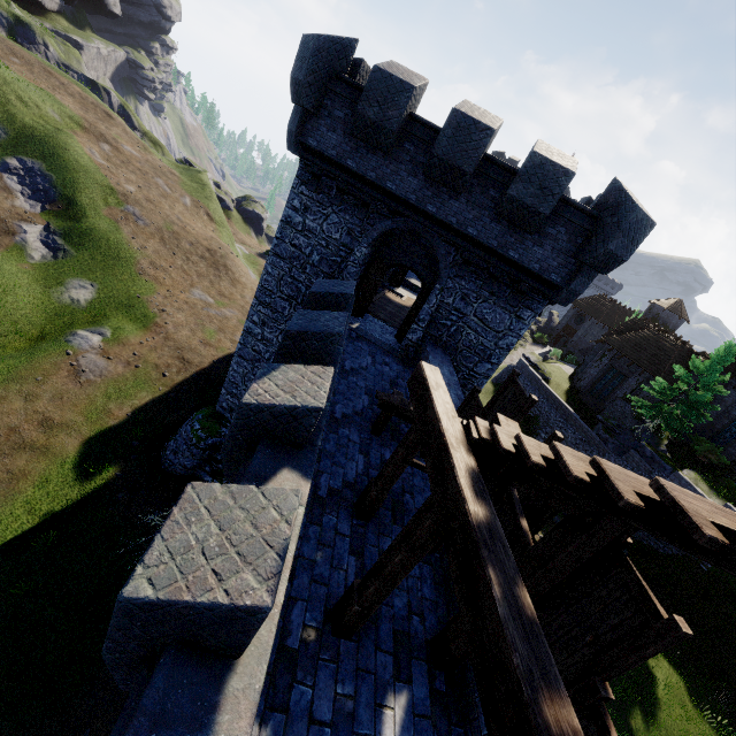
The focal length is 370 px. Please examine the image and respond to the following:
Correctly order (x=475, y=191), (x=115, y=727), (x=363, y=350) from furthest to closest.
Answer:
(x=363, y=350) → (x=475, y=191) → (x=115, y=727)

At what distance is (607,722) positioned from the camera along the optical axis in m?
3.68

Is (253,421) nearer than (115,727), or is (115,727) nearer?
(115,727)

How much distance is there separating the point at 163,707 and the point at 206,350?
2404 centimetres

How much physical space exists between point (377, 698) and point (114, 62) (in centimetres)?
10239

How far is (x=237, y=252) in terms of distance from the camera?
42.9m

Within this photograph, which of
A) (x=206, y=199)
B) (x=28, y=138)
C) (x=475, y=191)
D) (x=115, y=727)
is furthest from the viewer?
(x=206, y=199)

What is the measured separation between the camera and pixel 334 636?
5109 mm

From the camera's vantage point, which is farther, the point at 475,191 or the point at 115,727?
the point at 475,191

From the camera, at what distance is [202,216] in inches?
1553

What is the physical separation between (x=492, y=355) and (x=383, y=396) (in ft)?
20.3

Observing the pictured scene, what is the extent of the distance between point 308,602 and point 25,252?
31979 millimetres

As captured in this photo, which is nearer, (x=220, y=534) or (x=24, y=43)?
(x=220, y=534)

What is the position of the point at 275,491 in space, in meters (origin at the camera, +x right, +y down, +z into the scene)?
(-1.06, 1.42, 4.23)

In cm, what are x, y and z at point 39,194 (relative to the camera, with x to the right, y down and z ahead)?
(-2516, -1326, 2820)

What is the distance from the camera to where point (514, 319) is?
12.7 metres

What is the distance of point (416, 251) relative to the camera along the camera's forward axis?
45.6 feet

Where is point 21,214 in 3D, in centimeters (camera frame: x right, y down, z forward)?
(-2509, -1111, 2662)

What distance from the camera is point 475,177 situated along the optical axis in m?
11.1

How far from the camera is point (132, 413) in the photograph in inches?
754

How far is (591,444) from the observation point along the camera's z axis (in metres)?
31.0

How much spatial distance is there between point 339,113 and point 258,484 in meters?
11.5

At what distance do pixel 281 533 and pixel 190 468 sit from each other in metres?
16.1
